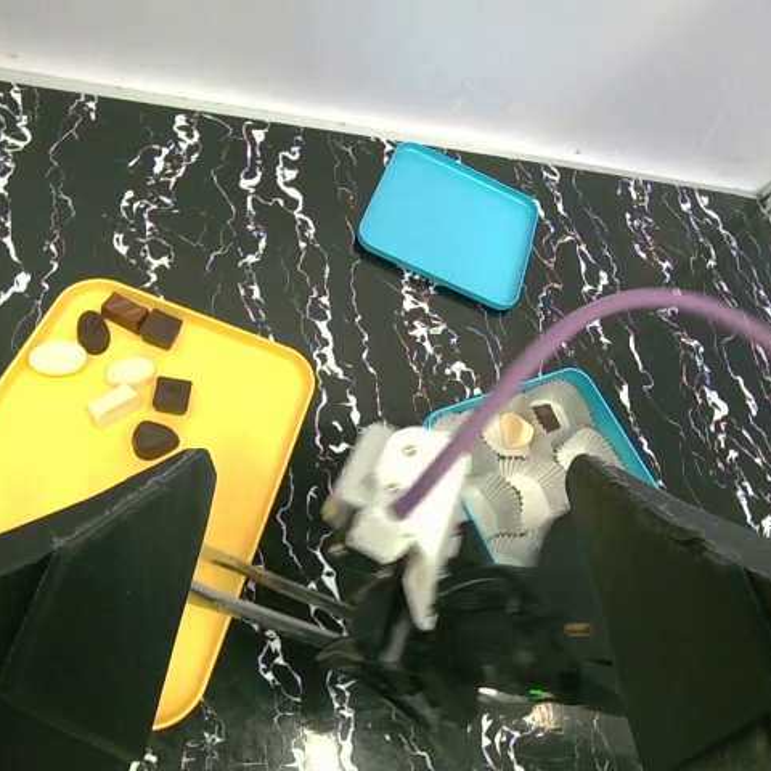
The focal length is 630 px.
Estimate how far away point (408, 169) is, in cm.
72.6
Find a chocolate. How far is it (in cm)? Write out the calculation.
Location: (119, 309)
Opposite edges: (105, 303), (143, 322)
Apparent size = sqrt((143 - 105)**2 + (322 - 303)**2) = 42 px
Real size ~ 3.6 cm
Depth = focal length * real size / apparent size = 630 * 3.6 / 42 = 54.0 cm
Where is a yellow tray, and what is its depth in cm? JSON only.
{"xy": [31, 456], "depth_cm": 45.0}
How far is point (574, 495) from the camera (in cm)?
15.1
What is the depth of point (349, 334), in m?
0.593
